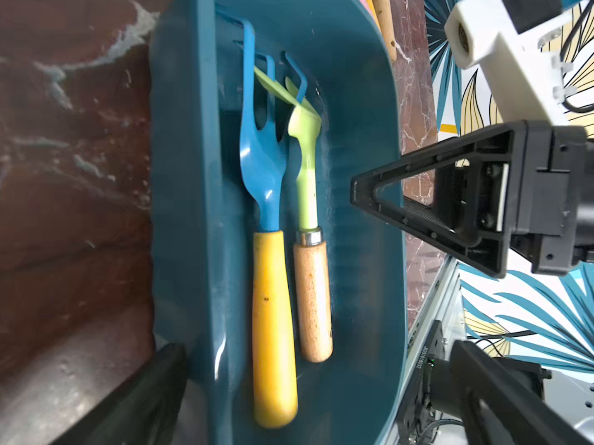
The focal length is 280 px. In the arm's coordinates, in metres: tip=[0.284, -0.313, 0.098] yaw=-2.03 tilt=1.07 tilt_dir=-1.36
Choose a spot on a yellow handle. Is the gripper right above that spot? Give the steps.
Yellow handle: pixel (274, 321)
Where the gripper would land: (187, 313)
Gap right in the picture ≈ 0.036 m
Gap up in the picture ≈ -0.009 m
Picture right, in the arm's axes = (cos(yaw), sin(yaw)) = (cos(-2.03), sin(-2.03)) = (-0.443, -0.896)
Picture up, in the arm's axes = (-sin(yaw), cos(yaw)) = (0.896, -0.443)
Move = gap right × picture right + gap up × picture up = 0.036 × (-0.443, -0.896) + (-0.009) × (0.896, -0.443) = (-0.024, -0.028) m
New position = tip + move = (0.284, -0.313) + (-0.024, -0.028) = (0.260, -0.341) m
Distance to move = √((-0.024)² + (-0.028)²) = 0.037 m
Lined up (within 0.02 m)? 0.037 ≥ 0.02, so no
